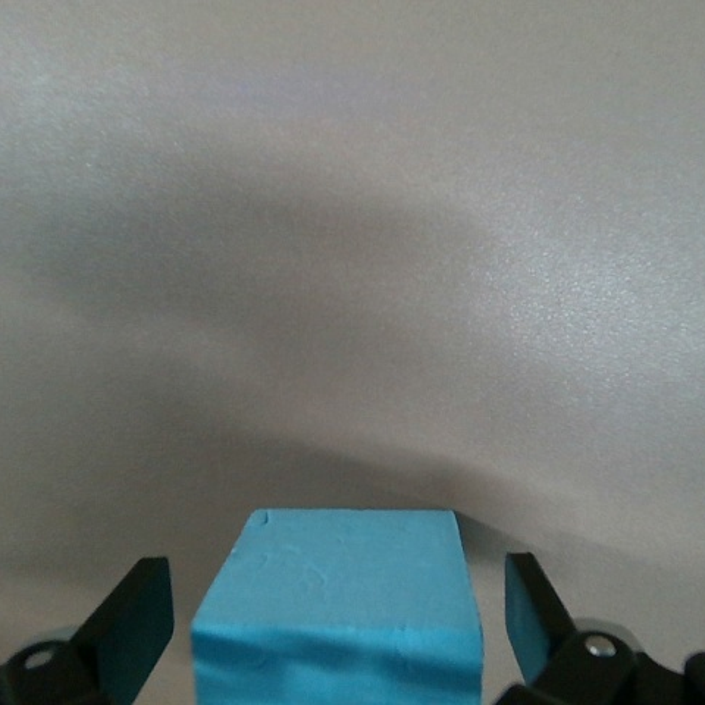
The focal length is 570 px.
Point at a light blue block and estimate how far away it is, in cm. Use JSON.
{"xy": [332, 605], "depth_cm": 12.2}
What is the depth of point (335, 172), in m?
0.156
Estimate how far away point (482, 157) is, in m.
0.154
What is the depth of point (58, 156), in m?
0.158
